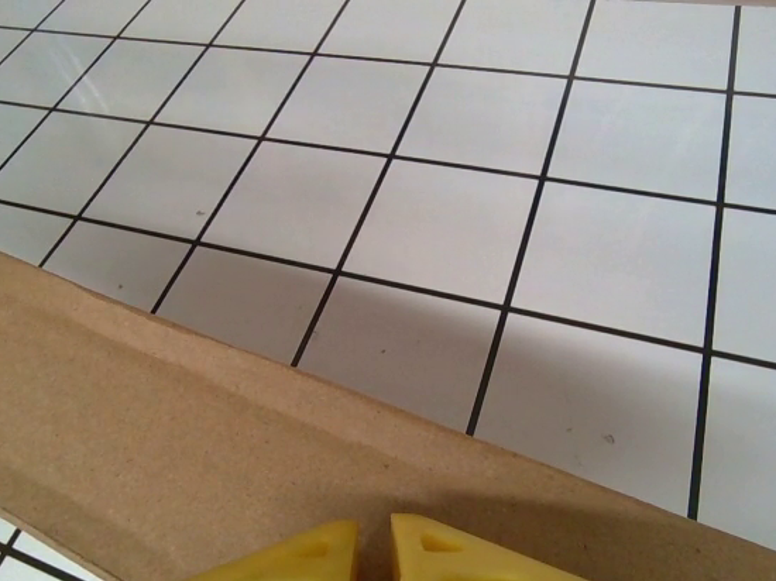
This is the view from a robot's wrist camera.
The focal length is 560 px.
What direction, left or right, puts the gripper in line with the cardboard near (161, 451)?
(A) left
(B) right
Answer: A
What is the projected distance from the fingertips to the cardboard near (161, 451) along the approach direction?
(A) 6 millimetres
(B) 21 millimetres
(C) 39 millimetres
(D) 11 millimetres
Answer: B
